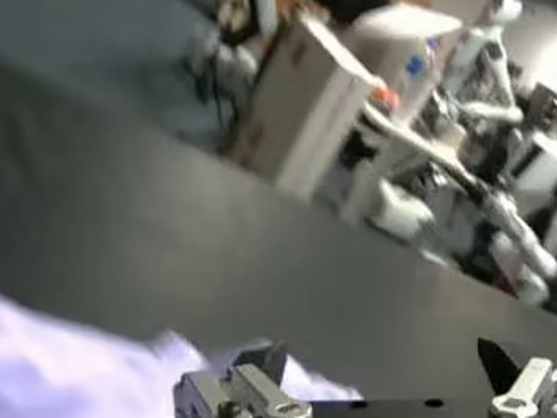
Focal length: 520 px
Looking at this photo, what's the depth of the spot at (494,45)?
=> about 2.68 m
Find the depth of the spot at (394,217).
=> about 3.00 m
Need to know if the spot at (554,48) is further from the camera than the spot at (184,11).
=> yes
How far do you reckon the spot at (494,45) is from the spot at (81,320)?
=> about 2.85 m
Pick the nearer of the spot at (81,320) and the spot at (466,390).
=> the spot at (81,320)
